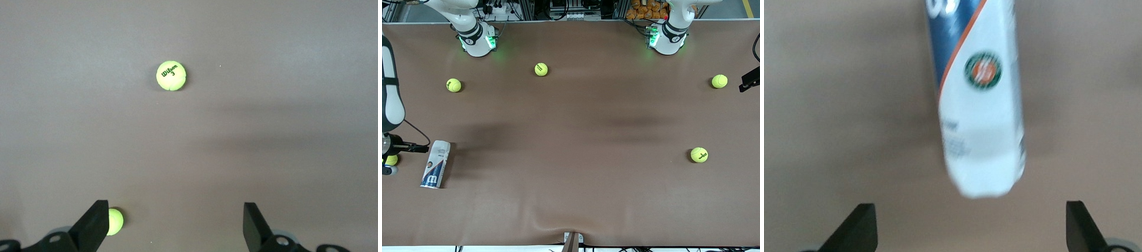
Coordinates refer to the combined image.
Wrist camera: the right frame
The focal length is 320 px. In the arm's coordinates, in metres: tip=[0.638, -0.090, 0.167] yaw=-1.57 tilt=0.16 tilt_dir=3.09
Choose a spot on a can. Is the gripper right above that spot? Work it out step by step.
Can: at (974, 67)
Spot straight below the gripper: (979, 126)
Gap right in the picture ≈ -0.002 m
Gap up in the picture ≈ 0.051 m
Picture right, in the arm's axes = (cos(yaw), sin(yaw)) = (cos(-1.57), sin(-1.57)) = (0.001, -1.000)
Picture up, in the arm's axes = (-sin(yaw), cos(yaw)) = (1.000, 0.001)
Move = gap right × picture right + gap up × picture up = -0.002 × (0.001, -1.000) + 0.051 × (1.000, 0.001) = (0.051, 0.002) m
Goal = tip + move = (0.638, -0.090) + (0.051, 0.002) = (0.689, -0.088) m
Distance to move = √(0.051² + 0.002²) = 0.051 m
Lined up (within 0.02 m)? 0.051 ≥ 0.02, so no
